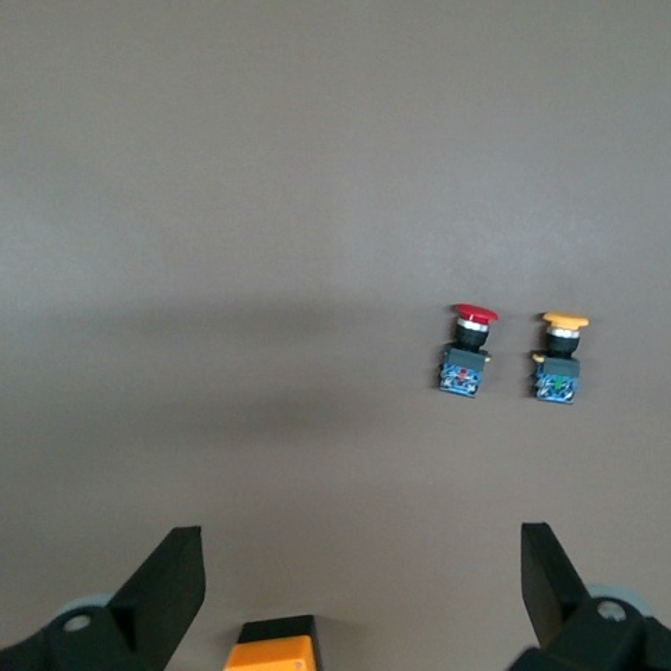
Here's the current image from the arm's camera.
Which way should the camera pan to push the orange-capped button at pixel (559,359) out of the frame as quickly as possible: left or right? Left
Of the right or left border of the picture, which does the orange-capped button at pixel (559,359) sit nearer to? Right
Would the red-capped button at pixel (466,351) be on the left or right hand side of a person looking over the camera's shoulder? Right
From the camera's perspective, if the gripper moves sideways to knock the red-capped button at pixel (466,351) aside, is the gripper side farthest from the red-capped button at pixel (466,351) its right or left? Left
